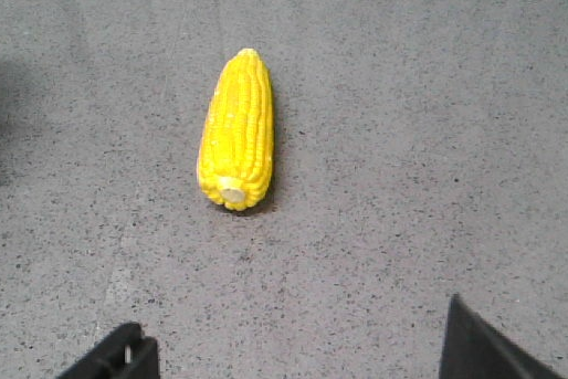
Am I right that the corn is wider than 10 cm? Return a boolean. Answer: false
Please report the distance between the lens and the corn. Use cm. Answer: It's 35.6 cm away.
